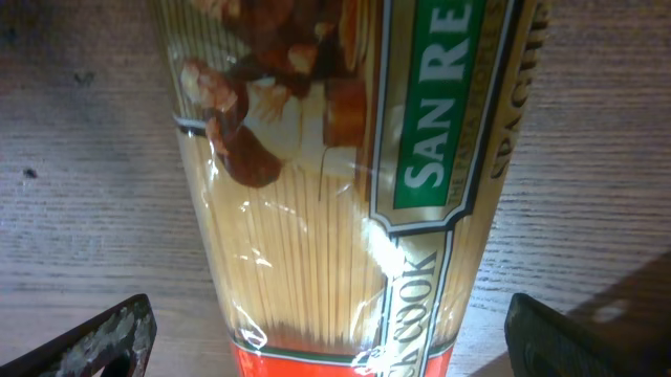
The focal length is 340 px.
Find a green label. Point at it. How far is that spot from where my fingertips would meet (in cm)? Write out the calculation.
Where the fingertips would meet: pixel (331, 312), depth ≈ 9.5 cm
Green label: pixel (448, 20), depth ≈ 6.1 cm
Forward = object depth - fingertip depth = 6.1 - 9.5 = -3.4 cm
Right of the fingertips ≈ 2.1 cm
Down from the fingertips ≈ -6.5 cm
Distance = sqrt(forward^2 + right^2 + down^2) = sqrt((-3.4)^2 + 2.1^2 + (-6.5)^2) = 7.6 cm
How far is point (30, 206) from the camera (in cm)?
12.4
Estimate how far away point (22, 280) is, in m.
0.14
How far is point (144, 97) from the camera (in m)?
0.10
